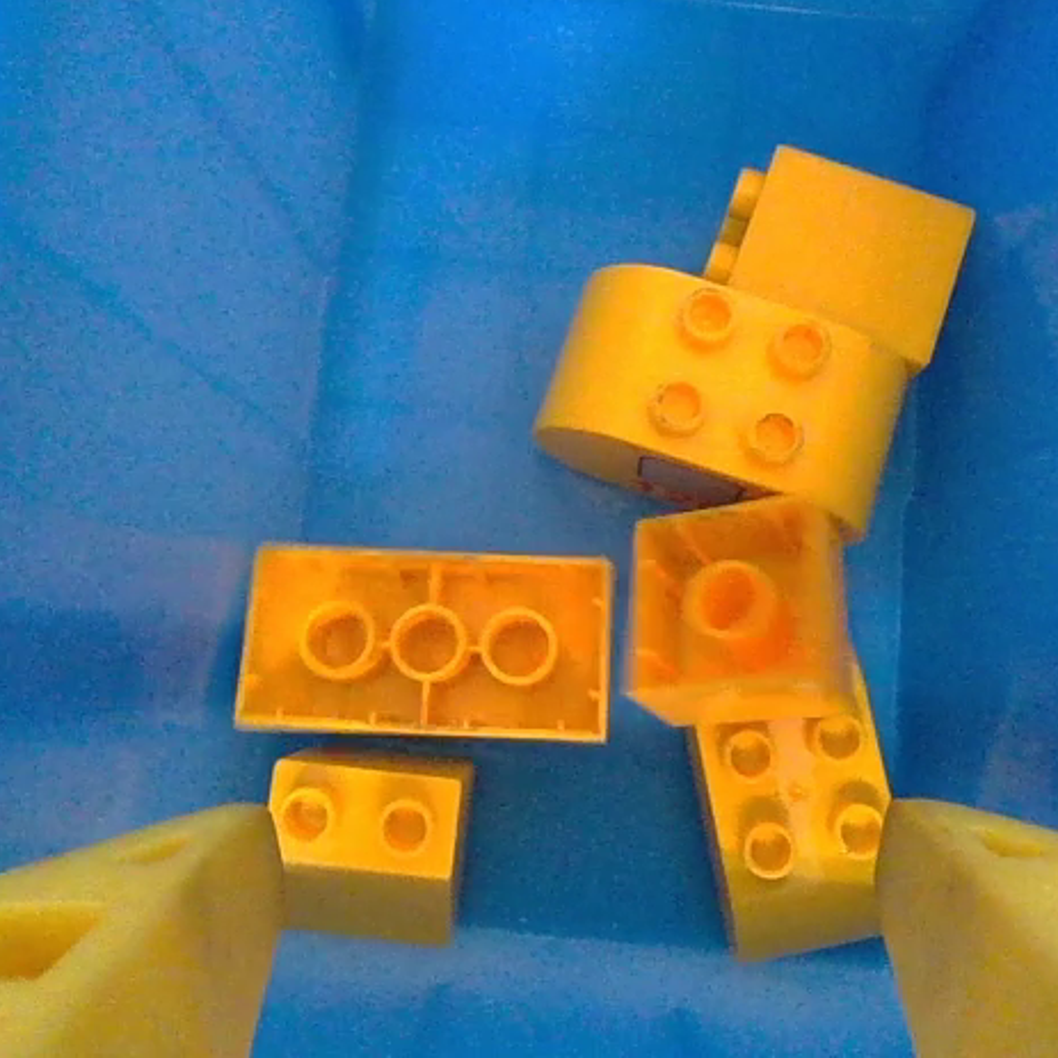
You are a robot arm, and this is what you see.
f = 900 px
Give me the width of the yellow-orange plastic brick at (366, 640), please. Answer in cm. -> 3.0 centimeters.
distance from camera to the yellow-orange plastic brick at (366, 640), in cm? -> 15.5 centimeters.
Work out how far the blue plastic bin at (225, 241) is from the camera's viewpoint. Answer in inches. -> 5.6 inches.
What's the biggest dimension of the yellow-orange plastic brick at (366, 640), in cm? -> 6.2 centimeters.
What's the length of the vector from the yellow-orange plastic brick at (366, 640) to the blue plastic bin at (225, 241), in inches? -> 2.7 inches.
